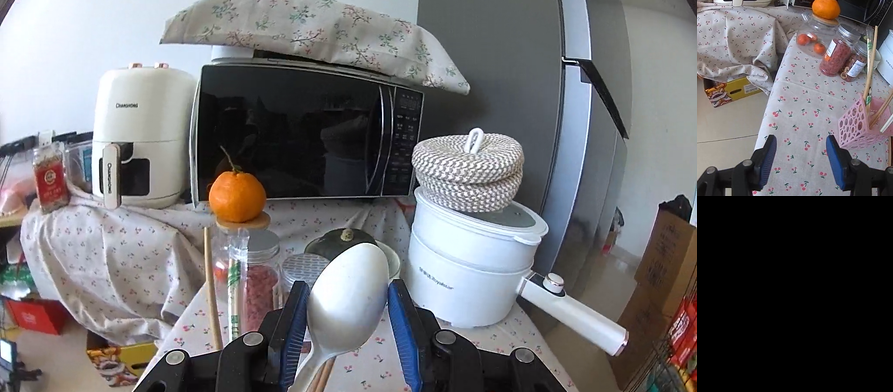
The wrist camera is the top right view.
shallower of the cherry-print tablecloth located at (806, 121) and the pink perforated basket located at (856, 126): the pink perforated basket
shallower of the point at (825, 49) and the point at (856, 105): the point at (856, 105)
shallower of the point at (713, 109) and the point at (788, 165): the point at (788, 165)
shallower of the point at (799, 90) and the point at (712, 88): the point at (799, 90)
